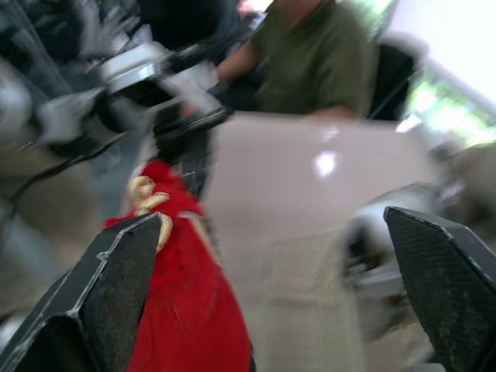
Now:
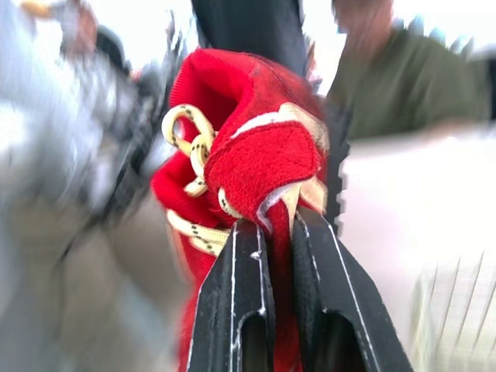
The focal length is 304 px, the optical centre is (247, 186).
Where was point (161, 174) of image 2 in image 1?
moved
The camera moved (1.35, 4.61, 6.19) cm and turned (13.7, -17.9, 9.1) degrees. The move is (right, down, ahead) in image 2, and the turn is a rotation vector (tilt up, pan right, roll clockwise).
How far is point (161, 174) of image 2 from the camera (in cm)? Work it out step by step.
Same point in image 1: it moved, so can't triangulate
Estimated depth ≈ 10.8 cm
